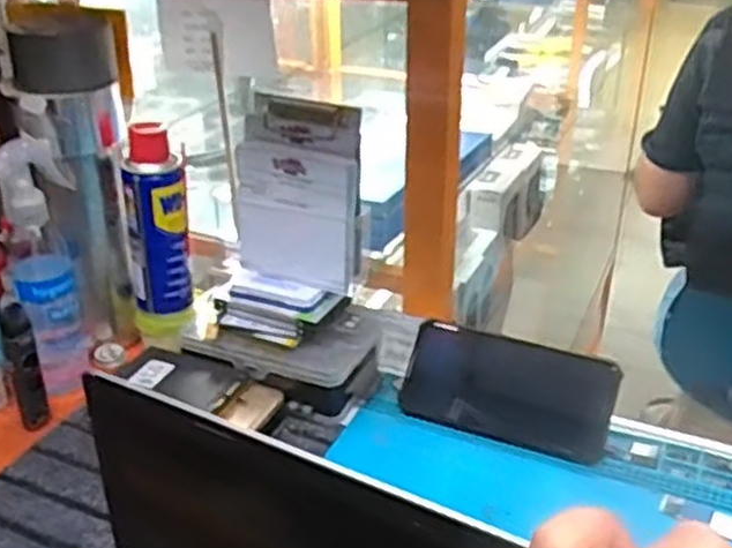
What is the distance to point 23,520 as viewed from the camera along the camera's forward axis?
59.9 centimetres

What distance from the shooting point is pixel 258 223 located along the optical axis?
69.8 centimetres

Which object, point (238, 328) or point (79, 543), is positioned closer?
point (79, 543)

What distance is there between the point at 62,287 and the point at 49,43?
19.5 cm

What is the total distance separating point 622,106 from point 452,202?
49.33 inches

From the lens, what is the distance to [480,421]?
665mm

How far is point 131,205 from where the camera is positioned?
710 millimetres

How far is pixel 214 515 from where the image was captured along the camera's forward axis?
449 mm

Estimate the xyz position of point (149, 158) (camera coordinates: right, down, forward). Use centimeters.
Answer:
(-18.0, -9.6, 69.6)

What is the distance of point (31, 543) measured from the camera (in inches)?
22.74

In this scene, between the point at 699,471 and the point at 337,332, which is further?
the point at 337,332

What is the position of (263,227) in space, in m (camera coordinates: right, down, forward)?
(-0.085, -0.038, 0.700)

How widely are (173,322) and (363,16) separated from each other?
0.781m

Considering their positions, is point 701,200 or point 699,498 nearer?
point 699,498

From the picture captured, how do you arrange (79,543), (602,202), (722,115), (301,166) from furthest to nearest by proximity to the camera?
(602,202) → (722,115) → (301,166) → (79,543)

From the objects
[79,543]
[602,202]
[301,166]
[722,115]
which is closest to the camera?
[79,543]

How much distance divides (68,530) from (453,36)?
1.475 feet

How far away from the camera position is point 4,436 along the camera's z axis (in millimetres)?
694

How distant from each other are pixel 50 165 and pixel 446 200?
12.53 inches

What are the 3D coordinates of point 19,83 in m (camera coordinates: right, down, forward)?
(-0.275, -0.151, 0.662)

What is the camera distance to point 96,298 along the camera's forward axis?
0.776 metres

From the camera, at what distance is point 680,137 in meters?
1.119

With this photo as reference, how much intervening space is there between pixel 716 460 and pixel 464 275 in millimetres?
402
